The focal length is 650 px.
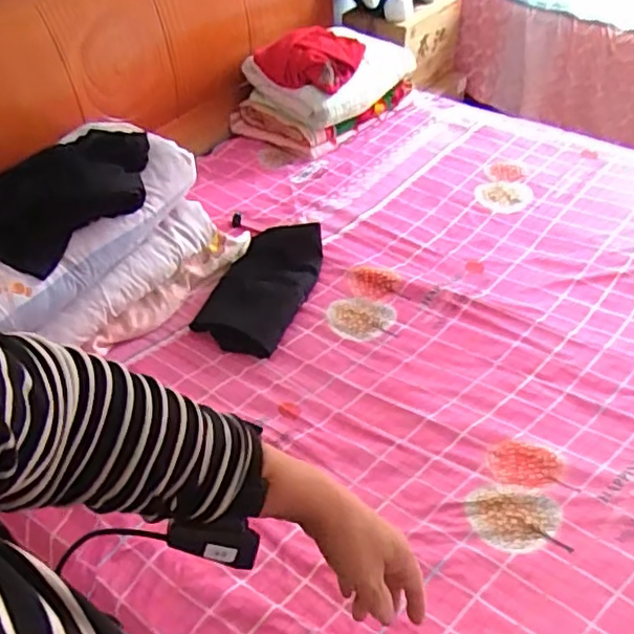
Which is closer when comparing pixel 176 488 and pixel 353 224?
pixel 176 488

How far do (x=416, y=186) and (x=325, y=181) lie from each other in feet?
0.894

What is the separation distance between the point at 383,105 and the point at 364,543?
1.960 meters

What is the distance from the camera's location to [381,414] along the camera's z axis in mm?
1293

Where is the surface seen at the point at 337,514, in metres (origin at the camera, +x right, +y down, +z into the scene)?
(0.016, 0.153, 0.497)

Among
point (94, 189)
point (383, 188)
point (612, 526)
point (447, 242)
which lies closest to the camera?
point (612, 526)

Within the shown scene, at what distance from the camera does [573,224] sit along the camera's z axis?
1751 mm

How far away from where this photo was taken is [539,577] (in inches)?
39.98

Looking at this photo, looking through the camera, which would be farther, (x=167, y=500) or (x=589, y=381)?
(x=589, y=381)

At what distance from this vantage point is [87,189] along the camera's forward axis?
4.563 feet

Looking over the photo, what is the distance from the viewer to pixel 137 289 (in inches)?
56.66

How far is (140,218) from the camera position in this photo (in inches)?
55.08

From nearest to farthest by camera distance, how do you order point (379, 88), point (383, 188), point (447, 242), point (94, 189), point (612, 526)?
point (612, 526) < point (94, 189) < point (447, 242) < point (383, 188) < point (379, 88)

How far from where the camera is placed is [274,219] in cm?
187.1

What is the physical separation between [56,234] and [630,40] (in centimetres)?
217.5

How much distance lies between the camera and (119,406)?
0.433 m

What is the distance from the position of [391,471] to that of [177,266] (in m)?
0.702

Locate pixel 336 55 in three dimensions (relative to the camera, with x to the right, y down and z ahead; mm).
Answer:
(58, -802, 2057)

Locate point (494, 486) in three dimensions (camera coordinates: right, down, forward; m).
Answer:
(0.309, 0.298, 1.139)

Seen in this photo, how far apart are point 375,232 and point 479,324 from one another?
0.438 metres

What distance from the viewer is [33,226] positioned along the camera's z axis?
1425 millimetres

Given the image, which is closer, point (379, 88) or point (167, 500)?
point (167, 500)

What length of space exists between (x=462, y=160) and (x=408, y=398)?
1.013 m
